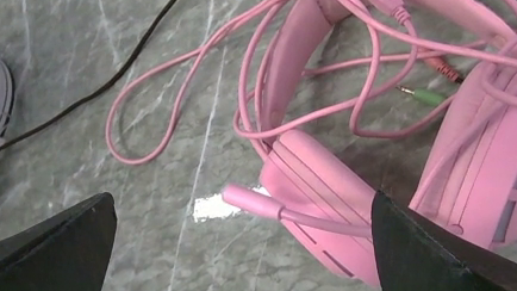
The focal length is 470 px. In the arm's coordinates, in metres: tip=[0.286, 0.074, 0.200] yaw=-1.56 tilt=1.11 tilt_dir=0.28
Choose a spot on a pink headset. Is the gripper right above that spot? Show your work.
Pink headset: at (490, 163)
Going straight down, the gripper lands at: (337, 212)
Offset right in the image ≈ 0.069 m
Offset up in the image ≈ 0.021 m
Image right, in the arm's axes = (cos(yaw), sin(yaw)) = (cos(-1.56), sin(-1.56)) = (0.011, -1.000)
Image up, in the arm's axes = (-sin(yaw), cos(yaw)) = (1.000, 0.011)
Move = offset right × image right + offset up × image up = 0.069 × (0.011, -1.000) + 0.021 × (1.000, 0.011) = (0.022, -0.069) m
Goal = tip + move = (0.286, 0.074) + (0.022, -0.069) = (0.308, 0.005) m
Distance to move = √(0.022² + (-0.069)²) = 0.072 m
Lined up (within 0.02 m)? 0.072 ≥ 0.02, so no
